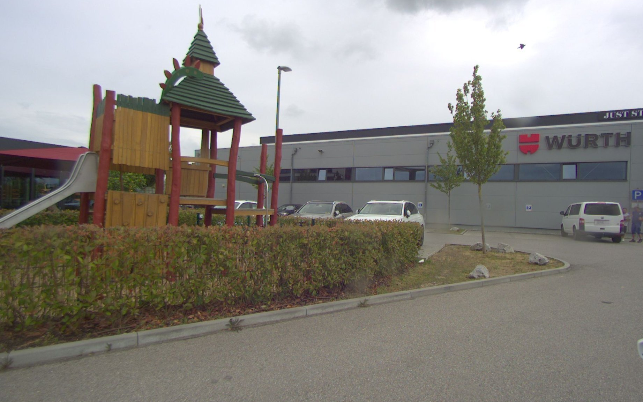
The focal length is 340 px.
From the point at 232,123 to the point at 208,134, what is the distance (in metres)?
1.41

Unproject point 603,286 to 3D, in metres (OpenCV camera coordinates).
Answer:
(5.48, 1.59, 6.66)

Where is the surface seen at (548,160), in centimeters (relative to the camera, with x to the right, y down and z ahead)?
(1514, -256, 2292)

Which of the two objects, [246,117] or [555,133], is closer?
[246,117]

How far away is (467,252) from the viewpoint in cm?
1081

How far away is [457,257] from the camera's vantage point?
33.0 feet

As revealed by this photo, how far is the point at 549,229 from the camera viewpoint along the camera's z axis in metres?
22.8

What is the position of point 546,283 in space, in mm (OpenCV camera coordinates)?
(4482, 1580, 6818)

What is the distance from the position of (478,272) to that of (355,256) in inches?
126

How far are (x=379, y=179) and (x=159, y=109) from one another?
22711 millimetres

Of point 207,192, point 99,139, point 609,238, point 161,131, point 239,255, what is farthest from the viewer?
point 609,238

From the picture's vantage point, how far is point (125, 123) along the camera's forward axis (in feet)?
20.5

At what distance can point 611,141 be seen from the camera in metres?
21.4

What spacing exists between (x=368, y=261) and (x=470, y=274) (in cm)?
267

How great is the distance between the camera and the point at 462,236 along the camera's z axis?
54.0 feet

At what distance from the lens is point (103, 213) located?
6.06 metres

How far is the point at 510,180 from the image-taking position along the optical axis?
23.8 m

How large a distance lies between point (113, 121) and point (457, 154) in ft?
32.0

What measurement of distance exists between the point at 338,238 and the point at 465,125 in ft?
24.8

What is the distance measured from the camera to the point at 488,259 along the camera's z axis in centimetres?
953

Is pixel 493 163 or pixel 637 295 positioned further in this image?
pixel 493 163

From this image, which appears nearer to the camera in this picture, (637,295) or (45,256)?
(45,256)

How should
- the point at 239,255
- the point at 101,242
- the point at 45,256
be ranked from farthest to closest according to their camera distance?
the point at 239,255
the point at 101,242
the point at 45,256
